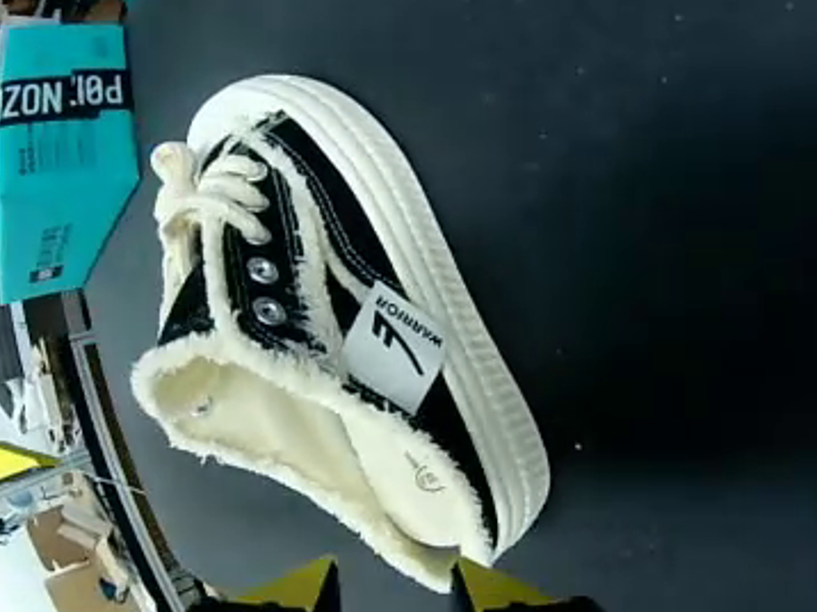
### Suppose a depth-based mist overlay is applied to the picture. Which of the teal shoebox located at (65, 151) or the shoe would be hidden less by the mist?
the shoe

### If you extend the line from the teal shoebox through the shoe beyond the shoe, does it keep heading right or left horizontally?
right

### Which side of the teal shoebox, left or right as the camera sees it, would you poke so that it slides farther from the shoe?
right

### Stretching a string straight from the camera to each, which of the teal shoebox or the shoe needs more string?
the teal shoebox

